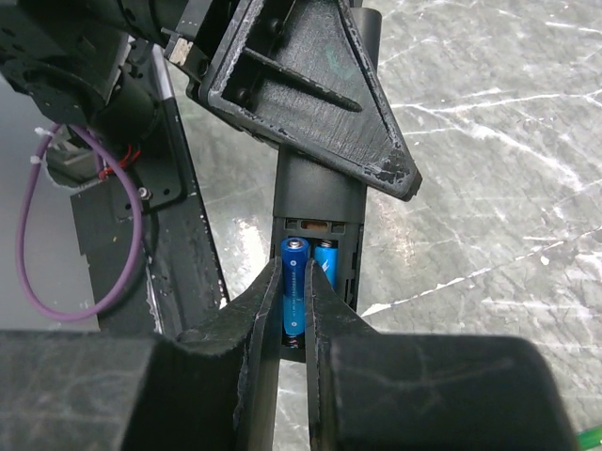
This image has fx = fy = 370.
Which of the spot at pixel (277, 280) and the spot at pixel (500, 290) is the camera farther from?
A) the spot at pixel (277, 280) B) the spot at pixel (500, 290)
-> B) the spot at pixel (500, 290)
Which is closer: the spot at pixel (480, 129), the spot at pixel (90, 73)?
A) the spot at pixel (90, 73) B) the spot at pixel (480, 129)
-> A) the spot at pixel (90, 73)
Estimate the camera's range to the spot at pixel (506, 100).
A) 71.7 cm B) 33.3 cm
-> B) 33.3 cm
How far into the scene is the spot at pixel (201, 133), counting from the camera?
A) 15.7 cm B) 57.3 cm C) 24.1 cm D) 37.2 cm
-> D) 37.2 cm
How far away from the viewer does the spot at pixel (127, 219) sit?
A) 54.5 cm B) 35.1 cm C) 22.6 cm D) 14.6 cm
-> B) 35.1 cm
